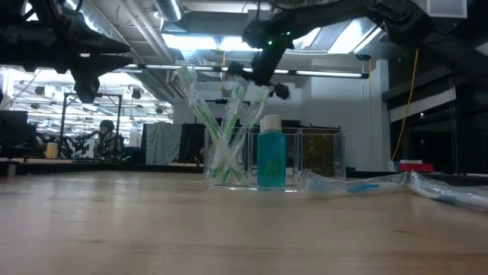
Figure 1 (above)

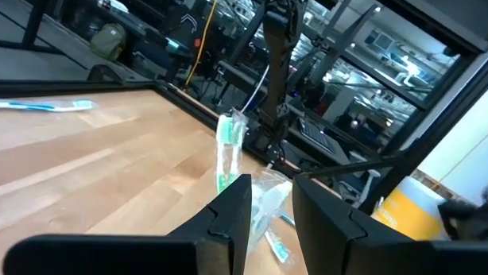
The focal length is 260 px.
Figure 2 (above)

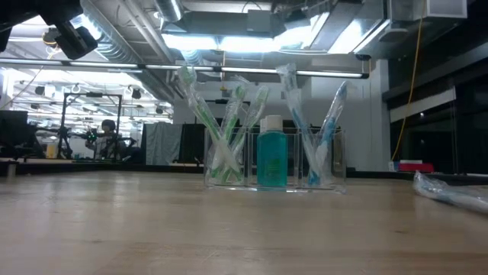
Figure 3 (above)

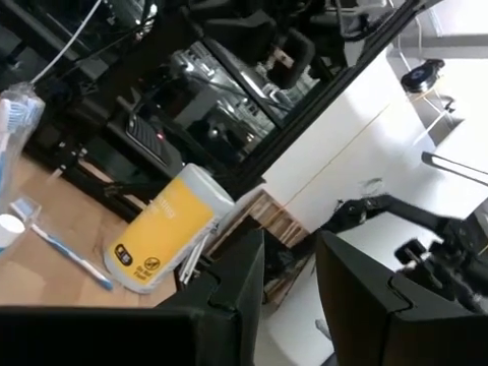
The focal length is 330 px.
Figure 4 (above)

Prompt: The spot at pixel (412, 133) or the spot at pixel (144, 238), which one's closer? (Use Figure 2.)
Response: spot at pixel (144, 238)

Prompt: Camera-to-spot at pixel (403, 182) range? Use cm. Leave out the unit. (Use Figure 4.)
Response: 357

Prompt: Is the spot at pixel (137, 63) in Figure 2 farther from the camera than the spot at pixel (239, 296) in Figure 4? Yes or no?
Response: Yes

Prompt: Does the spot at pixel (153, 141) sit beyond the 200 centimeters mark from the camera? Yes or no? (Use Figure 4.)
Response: No

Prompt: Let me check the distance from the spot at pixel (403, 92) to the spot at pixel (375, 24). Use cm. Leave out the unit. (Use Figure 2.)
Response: 94

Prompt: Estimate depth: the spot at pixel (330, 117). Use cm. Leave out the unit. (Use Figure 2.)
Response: 354

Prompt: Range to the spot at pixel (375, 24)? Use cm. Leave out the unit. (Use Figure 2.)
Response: 322

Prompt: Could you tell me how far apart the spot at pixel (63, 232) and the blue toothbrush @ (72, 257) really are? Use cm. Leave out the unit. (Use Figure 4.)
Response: 6

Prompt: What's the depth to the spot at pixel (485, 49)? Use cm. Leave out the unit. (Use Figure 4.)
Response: 251

